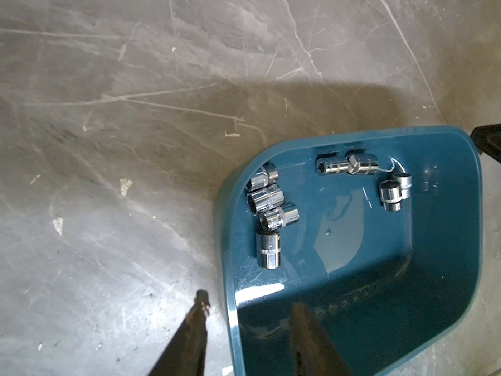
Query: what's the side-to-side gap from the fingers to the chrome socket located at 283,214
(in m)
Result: 0.031 m right
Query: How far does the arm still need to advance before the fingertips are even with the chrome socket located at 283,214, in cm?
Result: ~9.7 cm
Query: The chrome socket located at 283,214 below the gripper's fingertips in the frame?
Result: no
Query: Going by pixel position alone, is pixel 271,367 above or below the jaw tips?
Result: below
